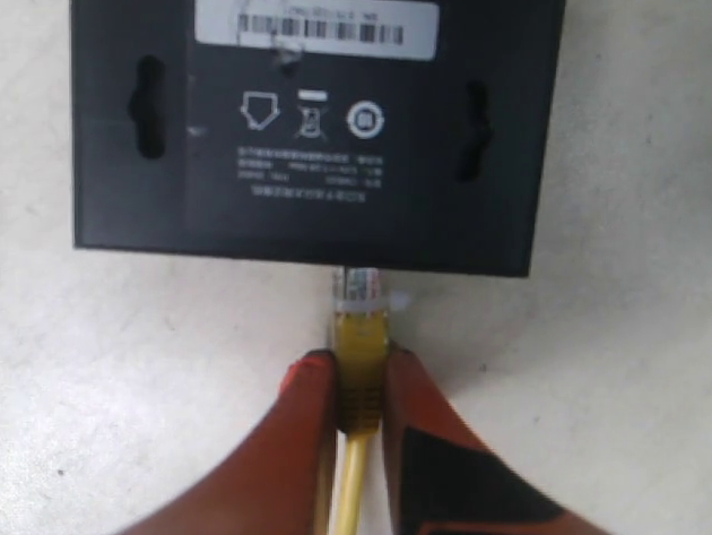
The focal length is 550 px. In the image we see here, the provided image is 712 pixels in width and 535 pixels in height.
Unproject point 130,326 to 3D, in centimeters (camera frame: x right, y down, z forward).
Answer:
(-5.3, 1.4, 13.2)

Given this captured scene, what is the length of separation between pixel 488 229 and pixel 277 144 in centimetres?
4.0

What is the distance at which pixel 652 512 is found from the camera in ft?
0.476

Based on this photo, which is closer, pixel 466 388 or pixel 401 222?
pixel 401 222

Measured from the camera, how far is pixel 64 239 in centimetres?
12.8

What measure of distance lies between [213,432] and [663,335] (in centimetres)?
11.1

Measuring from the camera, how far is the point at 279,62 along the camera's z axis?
0.091 m

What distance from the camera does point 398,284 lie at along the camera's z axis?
128 mm

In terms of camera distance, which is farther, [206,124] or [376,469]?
[376,469]

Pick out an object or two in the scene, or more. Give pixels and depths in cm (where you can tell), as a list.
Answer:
- black network box (300, 144): 9.5 cm
- clear plug (359, 287)

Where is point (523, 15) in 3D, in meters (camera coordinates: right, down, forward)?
(0.028, -0.042, 0.092)

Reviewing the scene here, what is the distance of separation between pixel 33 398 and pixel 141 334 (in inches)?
1.24

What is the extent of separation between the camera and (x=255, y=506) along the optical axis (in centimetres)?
6.6

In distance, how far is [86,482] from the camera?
0.467 feet

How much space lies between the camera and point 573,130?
121 mm

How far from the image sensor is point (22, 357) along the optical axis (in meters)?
0.134

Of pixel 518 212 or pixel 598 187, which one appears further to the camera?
pixel 598 187

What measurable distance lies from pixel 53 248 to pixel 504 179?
101 millimetres
